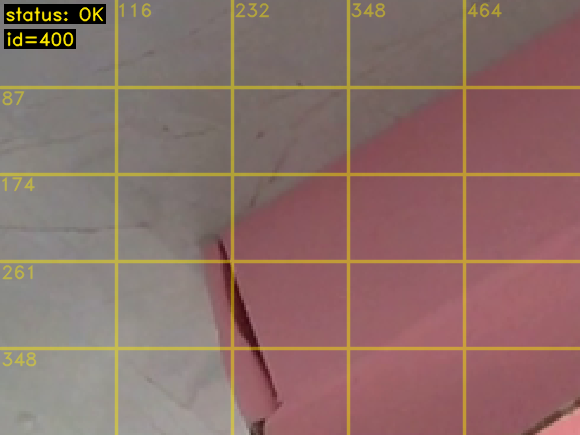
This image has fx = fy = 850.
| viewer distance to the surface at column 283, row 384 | 0.130 metres |
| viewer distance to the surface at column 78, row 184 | 0.224 metres |
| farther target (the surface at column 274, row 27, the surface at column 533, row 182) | the surface at column 274, row 27 |
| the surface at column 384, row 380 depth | 0.115 metres |
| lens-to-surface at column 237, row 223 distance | 0.230 metres |
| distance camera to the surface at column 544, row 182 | 0.149 metres |
